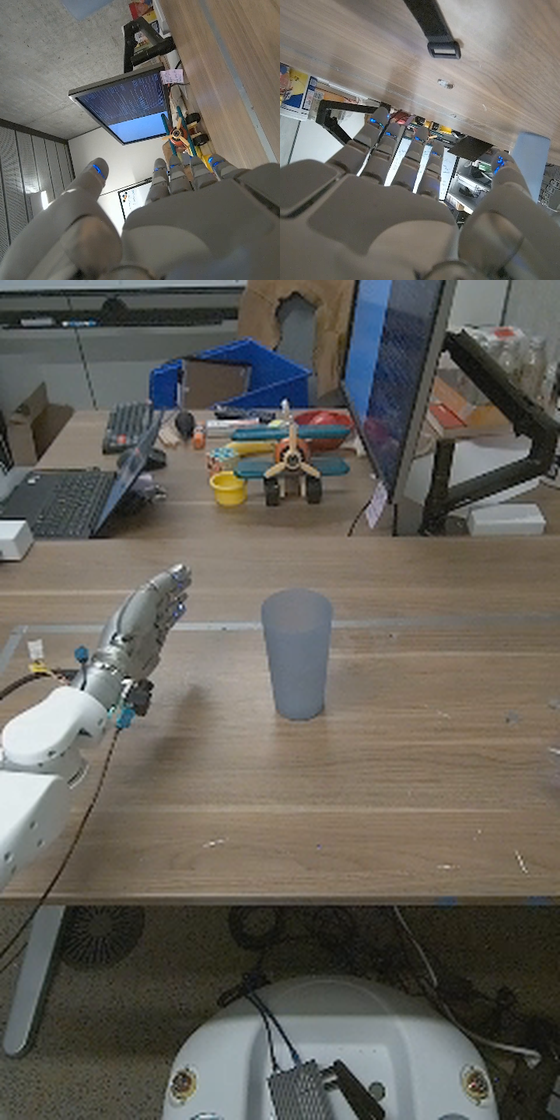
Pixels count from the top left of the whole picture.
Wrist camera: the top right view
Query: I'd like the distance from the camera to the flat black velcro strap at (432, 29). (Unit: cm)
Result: 14.7
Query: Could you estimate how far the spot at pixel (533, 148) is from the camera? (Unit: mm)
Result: 382
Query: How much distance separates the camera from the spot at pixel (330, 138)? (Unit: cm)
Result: 225.7
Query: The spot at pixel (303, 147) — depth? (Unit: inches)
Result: 84.8
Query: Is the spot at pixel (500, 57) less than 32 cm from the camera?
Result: yes
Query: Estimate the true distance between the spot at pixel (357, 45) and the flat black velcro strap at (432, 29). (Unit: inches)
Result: 5.2
